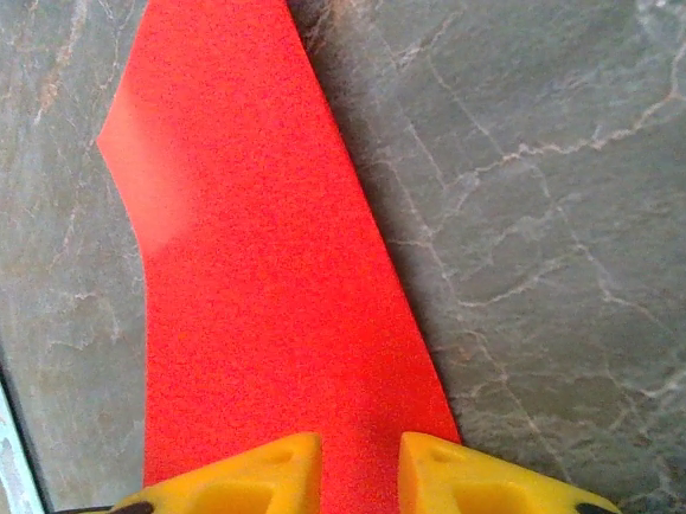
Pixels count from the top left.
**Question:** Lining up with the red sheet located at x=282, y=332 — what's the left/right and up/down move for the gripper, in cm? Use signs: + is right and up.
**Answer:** (-2.0, 1.3)

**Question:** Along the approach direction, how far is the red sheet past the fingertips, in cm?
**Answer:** 2.6

